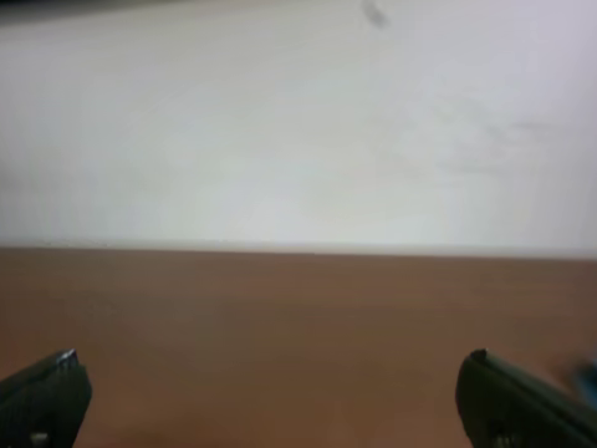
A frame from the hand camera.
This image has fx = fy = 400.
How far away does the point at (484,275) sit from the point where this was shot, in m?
0.56 m

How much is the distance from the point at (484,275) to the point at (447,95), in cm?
25 cm

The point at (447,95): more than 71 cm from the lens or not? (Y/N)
N

